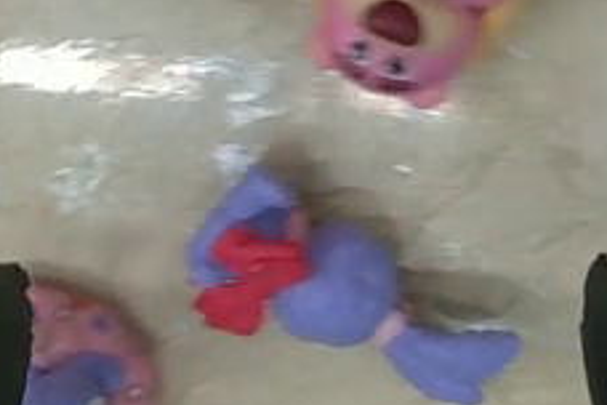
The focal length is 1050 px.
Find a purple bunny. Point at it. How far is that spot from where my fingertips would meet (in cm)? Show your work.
Where the fingertips would meet: at (301, 286), depth ≈ 14.9 cm
Purple bunny: at (328, 278), depth ≈ 26.4 cm
Ahead = object depth − fingertip depth = 26.4 − 14.9 = 11.5 cm
Right of the fingertips ≈ 0.6 cm
Down from the fingertips ≈ 1.2 cm
Distance = √(ahead² + right² + down²) = √(11.5² + 0.6² + 1.2²) = 11.6 cm
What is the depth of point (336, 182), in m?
0.29
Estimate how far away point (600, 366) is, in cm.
14.1
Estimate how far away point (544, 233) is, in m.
0.28
